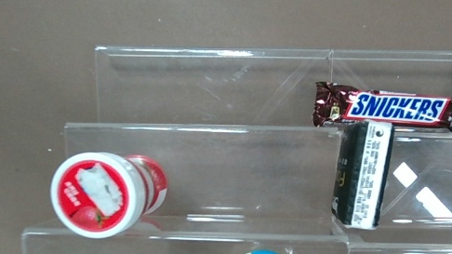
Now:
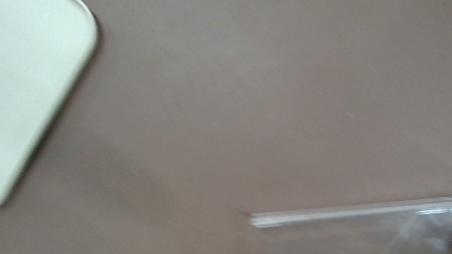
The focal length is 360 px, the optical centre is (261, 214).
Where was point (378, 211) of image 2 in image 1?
[246, 62]
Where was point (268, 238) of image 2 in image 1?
[123, 80]
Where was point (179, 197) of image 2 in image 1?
[28, 22]
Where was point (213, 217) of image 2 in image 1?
[64, 49]
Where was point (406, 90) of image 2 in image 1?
out of view
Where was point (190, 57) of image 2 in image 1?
out of view
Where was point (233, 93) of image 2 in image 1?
out of view
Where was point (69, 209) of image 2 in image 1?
out of view
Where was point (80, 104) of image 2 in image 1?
out of view
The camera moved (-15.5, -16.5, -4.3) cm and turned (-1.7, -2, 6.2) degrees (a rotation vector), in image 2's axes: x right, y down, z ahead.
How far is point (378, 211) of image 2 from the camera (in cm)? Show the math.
In image 1: (246, 62)
Lens distortion: small
Corrected for the turn = (246, 62) rotated by (1.7, 2, -6.2) degrees = (241, 51)
Disparity in y = 51 − 211 = -160 px
Pixels from centre = 51 − 214 = -163 px
Depth = (focal length × move down − pixels from centre × move ahead) ÷ disparity = (360 × (-16.5) − (-163) × (-4.3)) ÷ (-160) = (-5940 − 700.9) ÷ (-160) = -6640.9 ÷ (-160) = 41.5 cm
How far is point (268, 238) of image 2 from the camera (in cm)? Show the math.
In image 1: (123, 80)
Lens distortion: small
Corrected for the turn = (123, 80) rotated by (1.7, 2, -6.2) degrees = (122, 85)
Disparity in y = 85 − 238 = -153 px
Pixels from centre = 85 − 214 = -129 px
Depth = (focal length × move down − pixels from centre × move ahead) ÷ disparity = (360 × (-16.5) − (-129) × (-4.3)) ÷ (-153) = (-5940 − 554.7) ÷ (-153) = -6494.7 ÷ (-153) = 42.4 cm
